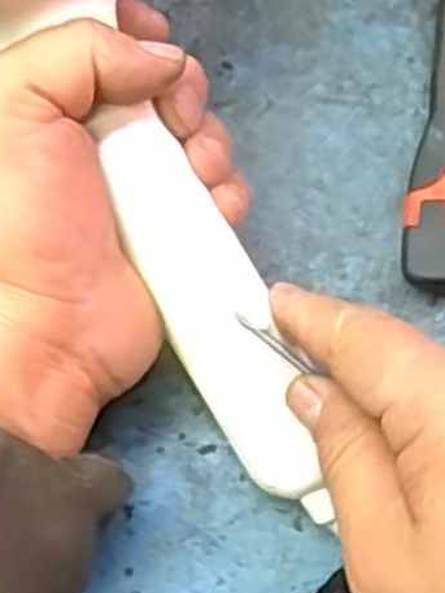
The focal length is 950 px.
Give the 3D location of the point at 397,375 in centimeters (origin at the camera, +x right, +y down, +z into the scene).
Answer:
(4.5, 2.0, 24.1)

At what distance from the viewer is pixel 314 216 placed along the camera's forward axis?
355 millimetres

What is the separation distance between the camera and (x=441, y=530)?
22.2 cm

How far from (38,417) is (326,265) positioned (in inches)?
4.93

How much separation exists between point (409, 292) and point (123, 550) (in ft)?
0.434

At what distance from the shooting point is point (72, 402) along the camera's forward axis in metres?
0.283

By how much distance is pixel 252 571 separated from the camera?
31.7 cm

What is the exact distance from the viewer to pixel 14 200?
10.25 inches

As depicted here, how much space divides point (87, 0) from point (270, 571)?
0.631 feet

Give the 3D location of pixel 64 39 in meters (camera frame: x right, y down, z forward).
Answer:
(-0.044, -0.072, 0.265)

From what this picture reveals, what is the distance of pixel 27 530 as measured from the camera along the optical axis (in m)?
0.260

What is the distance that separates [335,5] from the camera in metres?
0.378

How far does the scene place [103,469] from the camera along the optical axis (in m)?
0.273

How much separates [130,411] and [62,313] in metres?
0.076

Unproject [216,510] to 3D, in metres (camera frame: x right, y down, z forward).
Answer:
(-0.002, 0.071, 0.324)

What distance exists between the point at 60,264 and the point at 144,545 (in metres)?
0.108

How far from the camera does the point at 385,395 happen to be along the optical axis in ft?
0.795
